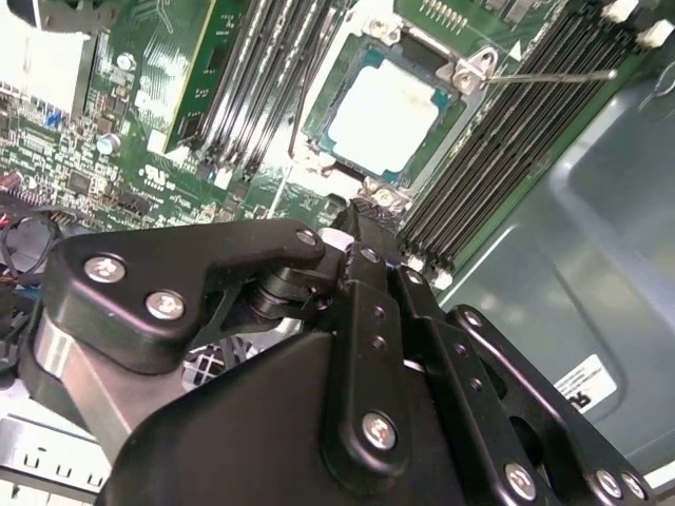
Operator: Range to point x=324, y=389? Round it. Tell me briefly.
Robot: The image puts point x=324, y=389 at a depth of 7 centimeters.
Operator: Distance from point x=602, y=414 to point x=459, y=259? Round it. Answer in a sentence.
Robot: A straight line from point x=459, y=259 to point x=602, y=414 would be 12 centimeters long.
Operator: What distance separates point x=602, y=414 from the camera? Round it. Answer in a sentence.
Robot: Seen from the camera, point x=602, y=414 lies at a depth of 14 centimeters.
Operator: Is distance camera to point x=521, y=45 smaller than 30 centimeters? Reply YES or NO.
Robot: YES
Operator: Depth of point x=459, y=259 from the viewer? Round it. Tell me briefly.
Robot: The depth of point x=459, y=259 is 25 centimeters.
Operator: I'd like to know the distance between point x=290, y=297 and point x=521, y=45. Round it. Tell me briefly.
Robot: The distance of point x=290, y=297 from point x=521, y=45 is about 16 centimeters.
